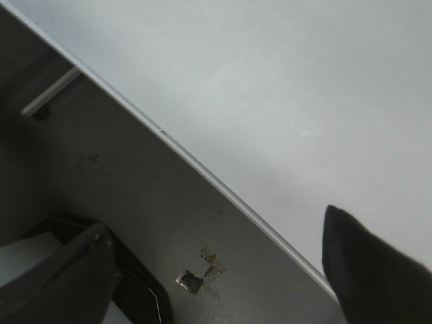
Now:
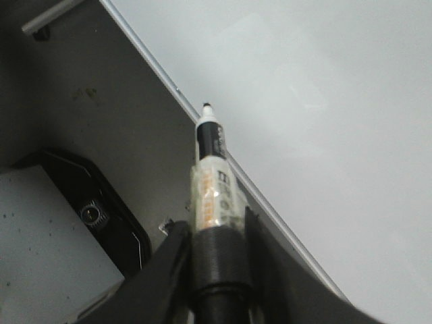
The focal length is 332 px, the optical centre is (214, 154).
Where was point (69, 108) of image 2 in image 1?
[74, 175]
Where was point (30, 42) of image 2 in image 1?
[31, 123]
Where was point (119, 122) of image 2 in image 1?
[123, 180]
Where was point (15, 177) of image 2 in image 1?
[25, 248]
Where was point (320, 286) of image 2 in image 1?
on the gripper
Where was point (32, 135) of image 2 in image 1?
[41, 207]
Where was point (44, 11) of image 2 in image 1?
[42, 91]
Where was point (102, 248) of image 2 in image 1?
[120, 310]
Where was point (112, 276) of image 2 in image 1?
out of view
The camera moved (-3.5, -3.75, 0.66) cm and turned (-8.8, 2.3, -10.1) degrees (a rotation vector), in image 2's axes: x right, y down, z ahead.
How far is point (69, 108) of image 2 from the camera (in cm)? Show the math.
Same point in image 1: (74, 175)
Lens distortion: small
Without the rotation = (74, 175) rotated by (8.8, -2.3, 10.1) degrees = (60, 97)
Parallax in y = 97 - 108 = -11 px
Pixels from centre = 97 - 154 = -57 px
Depth = (focal length * move down - pixels from centre * move ahead) / parallax = (332 * (-3.75) - (-57) * 0.66) / (-11) = (-1245 - (-37.62)) / (-11) = -1207.38 / (-11) = 109.8 cm
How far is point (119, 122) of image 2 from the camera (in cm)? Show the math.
Same point in image 1: (123, 180)
Lens distortion: small
Without the rotation = (123, 180) rotated by (8.8, -2.3, 10.1) degrees = (110, 111)
Parallax in y = 111 - 122 = -11 px
Pixels from centre = 111 - 154 = -43 px
Depth = (focal length * move down - pixels from centre * move ahead) / parallax = (332 * (-3.75) - (-43) * 0.66) / (-11) = (-1245 - (-28.38)) / (-11) = -1216.62 / (-11) = 110.6 cm
